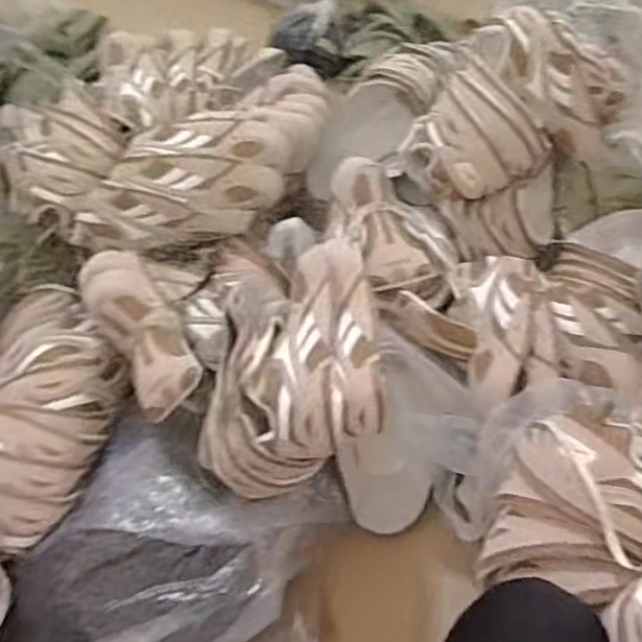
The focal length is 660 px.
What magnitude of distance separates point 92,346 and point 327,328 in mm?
350

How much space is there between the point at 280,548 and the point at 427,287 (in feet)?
1.250

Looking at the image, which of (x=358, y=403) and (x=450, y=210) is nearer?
(x=358, y=403)

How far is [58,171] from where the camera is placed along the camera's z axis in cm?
103.8

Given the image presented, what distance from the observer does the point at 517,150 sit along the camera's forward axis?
0.891 meters

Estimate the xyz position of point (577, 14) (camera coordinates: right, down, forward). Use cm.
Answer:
(55.1, -65.9, 131.0)

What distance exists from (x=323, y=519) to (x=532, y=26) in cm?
74.4

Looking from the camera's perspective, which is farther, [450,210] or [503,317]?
[450,210]

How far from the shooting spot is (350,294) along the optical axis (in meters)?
0.779

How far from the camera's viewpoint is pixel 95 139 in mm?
1049

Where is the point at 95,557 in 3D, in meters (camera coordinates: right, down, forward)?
(-0.249, 0.263, 0.796)

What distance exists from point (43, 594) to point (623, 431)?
65.0 centimetres

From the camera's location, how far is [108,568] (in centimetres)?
78.7

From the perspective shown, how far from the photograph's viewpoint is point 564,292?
2.797 ft

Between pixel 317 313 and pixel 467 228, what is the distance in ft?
1.058

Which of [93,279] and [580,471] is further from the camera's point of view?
[93,279]

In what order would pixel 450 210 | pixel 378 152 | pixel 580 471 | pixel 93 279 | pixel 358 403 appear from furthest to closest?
pixel 378 152, pixel 450 210, pixel 93 279, pixel 358 403, pixel 580 471

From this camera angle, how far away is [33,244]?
1.110 meters

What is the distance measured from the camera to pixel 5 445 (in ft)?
2.699

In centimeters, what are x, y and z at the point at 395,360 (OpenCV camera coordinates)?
(10.0, 5.2, 87.5)

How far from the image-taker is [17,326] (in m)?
1.005

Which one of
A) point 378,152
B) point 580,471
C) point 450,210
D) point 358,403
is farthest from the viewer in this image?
point 378,152

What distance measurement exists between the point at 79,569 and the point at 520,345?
57.3cm
